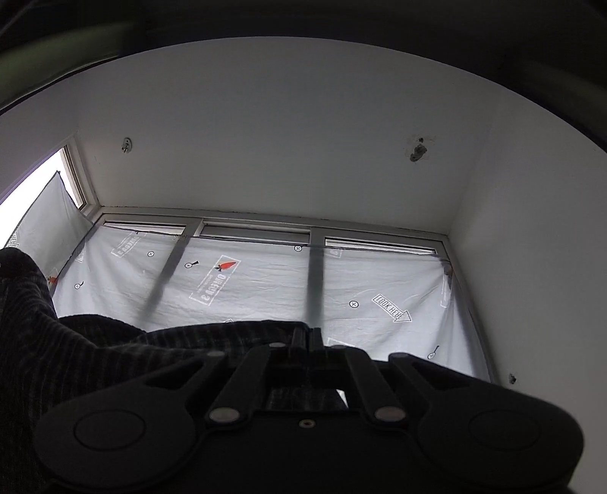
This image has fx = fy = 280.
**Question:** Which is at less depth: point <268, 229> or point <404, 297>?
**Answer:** Point <404, 297>, by the look of it.

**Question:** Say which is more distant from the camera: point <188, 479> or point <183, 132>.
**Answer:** point <183, 132>

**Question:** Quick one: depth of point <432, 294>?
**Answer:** It's 1046 millimeters away.

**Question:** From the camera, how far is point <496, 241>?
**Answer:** It's roughly 898 millimeters from the lens.

